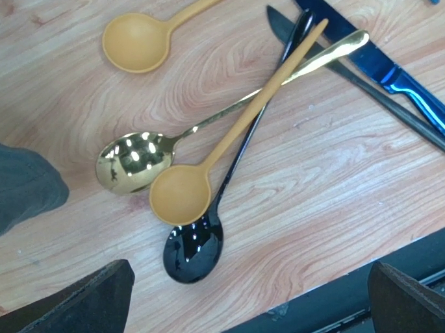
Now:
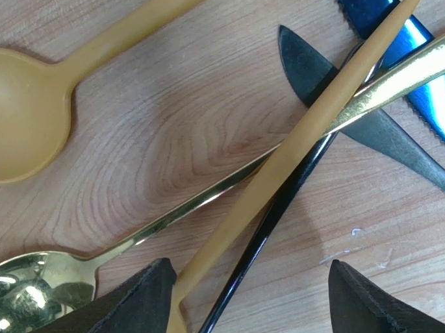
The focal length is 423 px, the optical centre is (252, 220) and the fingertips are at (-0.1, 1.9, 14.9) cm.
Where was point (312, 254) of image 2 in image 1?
[289, 120]
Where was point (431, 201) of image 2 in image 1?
[347, 89]
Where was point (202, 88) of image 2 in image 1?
[232, 34]
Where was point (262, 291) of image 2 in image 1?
[263, 144]
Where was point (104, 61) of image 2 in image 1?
[186, 21]
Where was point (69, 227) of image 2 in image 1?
[160, 107]
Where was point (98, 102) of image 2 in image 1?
[182, 40]
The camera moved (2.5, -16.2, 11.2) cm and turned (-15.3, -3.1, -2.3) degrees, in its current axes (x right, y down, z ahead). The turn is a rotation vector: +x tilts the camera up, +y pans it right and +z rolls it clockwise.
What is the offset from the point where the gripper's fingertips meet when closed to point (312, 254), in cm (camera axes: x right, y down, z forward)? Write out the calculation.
Match in image 1: (289, 120)
Lens distortion: small
Without the rotation = (289, 120) rotated by (15.3, 3.1, 2.3) degrees = (325, -10)
Parallax in y = -10 - 254 = -264 px
Pixels from centre = -10 - 220 = -230 px
Depth = (focal length · move down - pixels from centre · move ahead) / parallax = (423 · (-16.2) - (-230) · 11.2) / (-264) = (-6852.6 - (-2576)) / (-264) = -4276.6 / (-264) = 16.2 cm
Right of the camera = (x - centre x) · depth / focal length = (312 - 252) · 16.2 / 423 = 2.3 cm
Down from the camera = (y - centre y) · depth / focal length = (254 - 220) · 16.2 / 423 = 1.3 cm
Offset = (right, down, depth) - fingertips = (2.3, 1.3, 16.2) - (-0.1, 1.9, 14.9) = (2.4, -0.6, 1.3) cm
Is that point where the fingertips would close? maybe
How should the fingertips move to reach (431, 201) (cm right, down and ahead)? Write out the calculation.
Match in image 1: (347, 89)
Lens distortion: small
Without the rotation = (347, 89) rotated by (15.3, 3.1, 2.3) degrees = (394, -48)
Parallax in y = -48 - 201 = -249 px
Pixels from centre = -48 - 220 = -268 px
Depth = (focal length · move down - pixels from centre · move ahead) / parallax = (423 · (-16.2) - (-268) · 11.2) / (-249) = (-6852.6 - (-3001.6)) / (-249) = -3851 / (-249) = 15.5 cm
Right of the camera = (x - centre x) · depth / focal length = (431 - 252) · 15.5 / 423 = 6.6 cm
Down from the camera = (y - centre y) · depth / focal length = (201 - 220) · 15.5 / 423 = -0.7 cm
Offset = (right, down, depth) - fingertips = (6.6, -0.7, 15.5) - (-0.1, 1.9, 14.9) = (6.7, -2.6, 0.6) cm
Is that point where the fingertips would close? no
